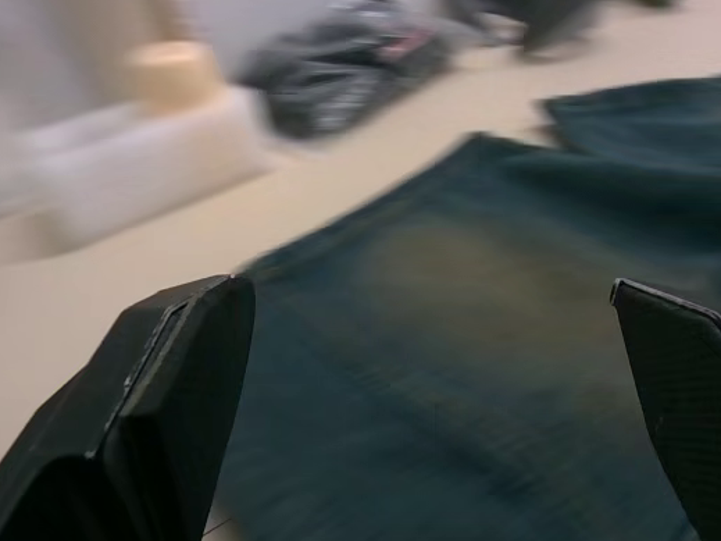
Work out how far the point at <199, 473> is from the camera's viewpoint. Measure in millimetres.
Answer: 72
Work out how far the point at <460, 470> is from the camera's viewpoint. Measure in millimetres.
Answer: 185
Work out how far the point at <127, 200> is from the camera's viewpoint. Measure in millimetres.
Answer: 376
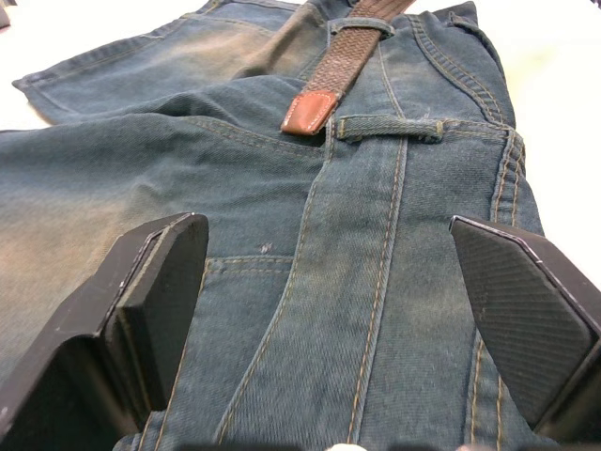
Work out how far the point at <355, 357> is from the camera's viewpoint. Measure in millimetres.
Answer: 151
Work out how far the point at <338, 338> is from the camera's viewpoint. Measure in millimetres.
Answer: 156
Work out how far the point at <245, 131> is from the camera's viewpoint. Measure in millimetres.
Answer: 248
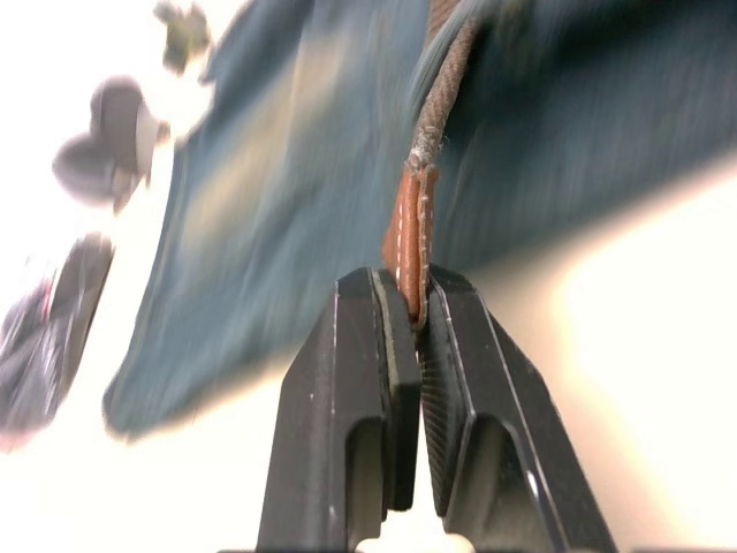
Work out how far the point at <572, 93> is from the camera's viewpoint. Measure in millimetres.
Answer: 117
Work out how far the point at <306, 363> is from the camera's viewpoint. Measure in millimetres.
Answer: 65
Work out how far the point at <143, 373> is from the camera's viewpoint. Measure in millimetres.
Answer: 315
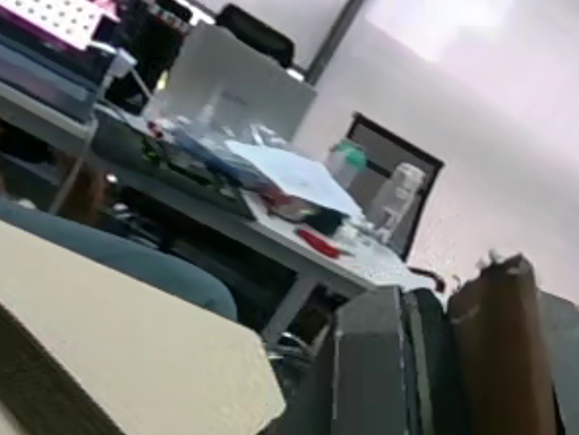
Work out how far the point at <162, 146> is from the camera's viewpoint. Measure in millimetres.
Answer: 1325
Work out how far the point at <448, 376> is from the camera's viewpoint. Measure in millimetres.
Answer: 69
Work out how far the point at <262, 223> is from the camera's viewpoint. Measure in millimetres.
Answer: 1292
